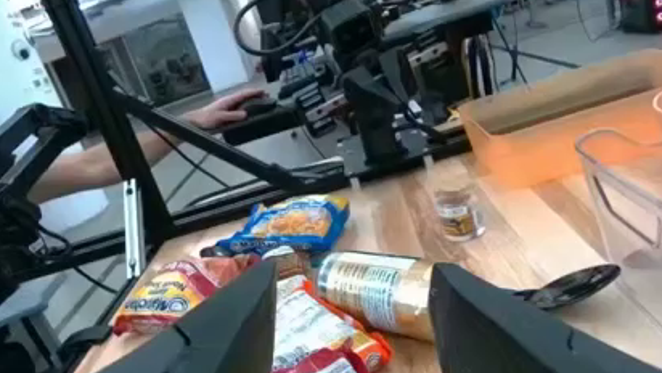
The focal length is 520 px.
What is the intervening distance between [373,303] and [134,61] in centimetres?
503.9

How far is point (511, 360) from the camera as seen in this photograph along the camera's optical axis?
7.4cm

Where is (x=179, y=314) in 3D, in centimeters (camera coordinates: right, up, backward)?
(-14.1, -11.9, -47.7)

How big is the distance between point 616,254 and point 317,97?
0.34m

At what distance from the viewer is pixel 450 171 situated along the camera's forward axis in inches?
27.65

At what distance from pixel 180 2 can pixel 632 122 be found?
500.9cm

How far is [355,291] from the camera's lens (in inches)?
16.00

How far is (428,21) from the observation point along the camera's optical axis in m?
1.17

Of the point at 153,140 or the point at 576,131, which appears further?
the point at 153,140

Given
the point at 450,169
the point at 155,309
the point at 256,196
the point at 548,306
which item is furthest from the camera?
the point at 256,196

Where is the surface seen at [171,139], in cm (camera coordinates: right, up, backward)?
(-24.5, 7.2, -78.9)

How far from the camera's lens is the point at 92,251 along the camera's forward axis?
811mm

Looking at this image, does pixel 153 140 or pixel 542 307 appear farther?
pixel 153 140

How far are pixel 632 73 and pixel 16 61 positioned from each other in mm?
4011

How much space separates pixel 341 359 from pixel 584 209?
1.009ft

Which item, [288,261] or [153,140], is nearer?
[288,261]

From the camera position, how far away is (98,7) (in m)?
4.74

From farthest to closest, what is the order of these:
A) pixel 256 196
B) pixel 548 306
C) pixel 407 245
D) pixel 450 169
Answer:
pixel 256 196 → pixel 450 169 → pixel 407 245 → pixel 548 306

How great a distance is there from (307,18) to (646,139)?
0.40 meters

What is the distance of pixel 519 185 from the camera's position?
0.59m

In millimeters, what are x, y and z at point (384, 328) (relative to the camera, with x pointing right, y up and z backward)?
(40, -108, -398)

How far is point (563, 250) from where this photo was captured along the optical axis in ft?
1.48

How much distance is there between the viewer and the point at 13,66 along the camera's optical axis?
3615 millimetres
